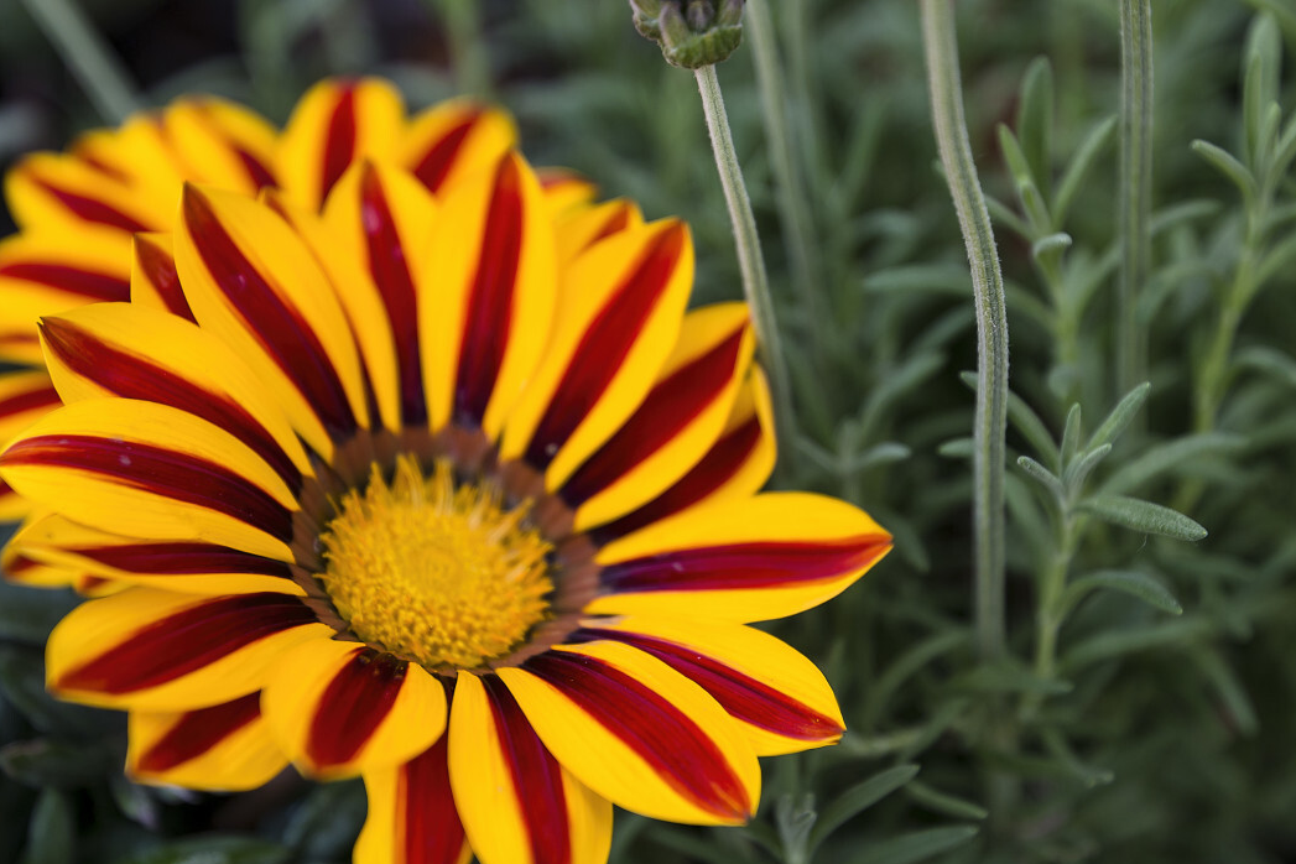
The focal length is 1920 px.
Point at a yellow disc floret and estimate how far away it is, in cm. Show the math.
Pixel: (436, 568)
Edges: (328, 525), (548, 613)
Size in the image = sqrt((548 - 328)^2 + (613 - 525)^2) = 237 px
Actual size: about 2.4 cm
Distance = focal length * actual size / size in the image = 1920 * 2.4 / 237 = 19.4 cm
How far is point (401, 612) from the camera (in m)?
0.184
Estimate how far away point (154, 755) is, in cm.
15.6
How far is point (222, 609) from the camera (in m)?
0.165
